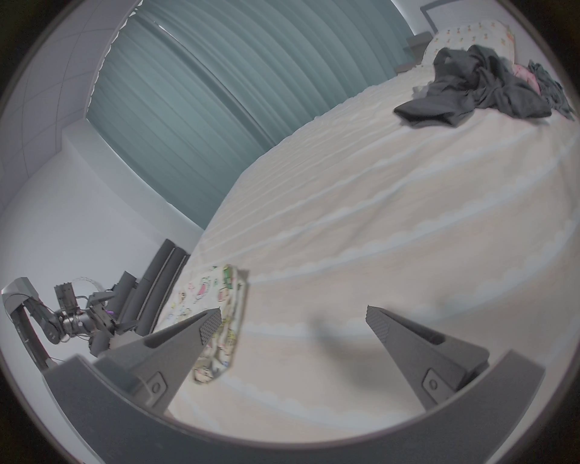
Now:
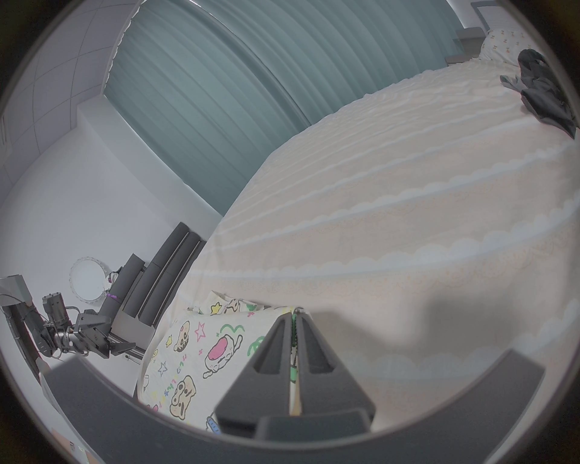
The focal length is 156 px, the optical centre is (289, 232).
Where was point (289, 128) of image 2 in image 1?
[257, 148]
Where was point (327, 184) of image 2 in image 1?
[262, 205]
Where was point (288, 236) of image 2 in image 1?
[238, 237]
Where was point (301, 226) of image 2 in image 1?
[245, 230]
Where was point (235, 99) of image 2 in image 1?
[208, 125]
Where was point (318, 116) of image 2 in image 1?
[280, 136]
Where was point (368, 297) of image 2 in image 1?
[258, 255]
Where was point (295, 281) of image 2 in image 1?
[238, 256]
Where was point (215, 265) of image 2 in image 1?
[201, 262]
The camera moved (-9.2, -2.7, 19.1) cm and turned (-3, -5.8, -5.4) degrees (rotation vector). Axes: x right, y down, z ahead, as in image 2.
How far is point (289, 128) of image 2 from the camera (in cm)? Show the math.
In image 1: (257, 148)
Lens distortion: too large to triangulate
Estimated depth ≈ 117.7 cm
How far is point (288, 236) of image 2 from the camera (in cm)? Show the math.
In image 1: (238, 237)
Lens distortion: small
With the camera's turn undone = (238, 237) rotated by (3, 5.8, 5.4) degrees = (255, 225)
Disparity in x = 255 − 288 = -33 px
Pixels from centre = 255 − 289 = -34 px
Depth = (focal length × move right − pixels from centre × move ahead) / disparity = (156 × (-9.2) − (-34) × 19.1) / (-33) = (-1435.2 − (-649.4)) / (-33) = -785.8 / (-33) = 23.8 cm
